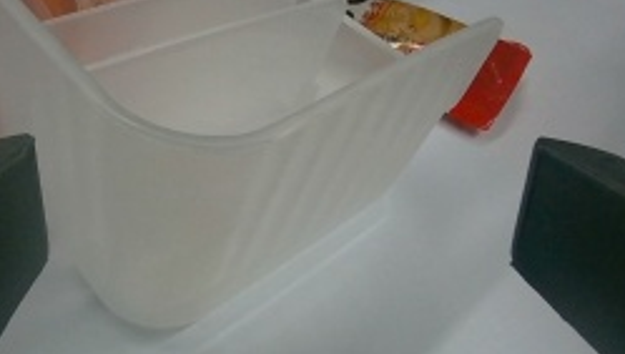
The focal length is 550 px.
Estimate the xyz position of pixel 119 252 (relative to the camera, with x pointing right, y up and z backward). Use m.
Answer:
(-0.047, -0.018, -0.129)

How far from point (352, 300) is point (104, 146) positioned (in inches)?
4.64

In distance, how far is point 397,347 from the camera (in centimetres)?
18.7

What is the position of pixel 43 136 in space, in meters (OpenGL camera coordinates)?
(-0.067, 0.010, -0.129)

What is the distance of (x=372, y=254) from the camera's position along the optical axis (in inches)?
8.37

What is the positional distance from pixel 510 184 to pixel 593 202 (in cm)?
20.2

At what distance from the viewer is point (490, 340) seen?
0.657 ft

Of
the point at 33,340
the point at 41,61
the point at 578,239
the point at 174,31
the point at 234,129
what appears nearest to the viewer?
the point at 578,239

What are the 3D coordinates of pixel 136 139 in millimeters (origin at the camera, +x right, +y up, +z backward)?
(-32, 7, -95)

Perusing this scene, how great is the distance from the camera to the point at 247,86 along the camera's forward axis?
0.209 meters

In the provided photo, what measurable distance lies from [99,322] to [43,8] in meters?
0.099

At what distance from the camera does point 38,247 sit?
9.0 centimetres

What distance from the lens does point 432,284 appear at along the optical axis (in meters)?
0.211

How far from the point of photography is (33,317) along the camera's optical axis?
15.5 cm

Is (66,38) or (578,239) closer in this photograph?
(578,239)

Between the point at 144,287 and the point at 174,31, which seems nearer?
the point at 144,287

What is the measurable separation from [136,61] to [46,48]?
0.054 m

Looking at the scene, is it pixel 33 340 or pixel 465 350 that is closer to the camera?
pixel 33 340

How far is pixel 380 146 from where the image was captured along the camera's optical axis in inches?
6.50

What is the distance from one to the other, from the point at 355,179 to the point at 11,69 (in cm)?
10.2

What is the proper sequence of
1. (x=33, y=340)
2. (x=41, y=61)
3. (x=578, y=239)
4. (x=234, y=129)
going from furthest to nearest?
(x=234, y=129)
(x=33, y=340)
(x=41, y=61)
(x=578, y=239)

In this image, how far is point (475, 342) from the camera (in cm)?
19.8
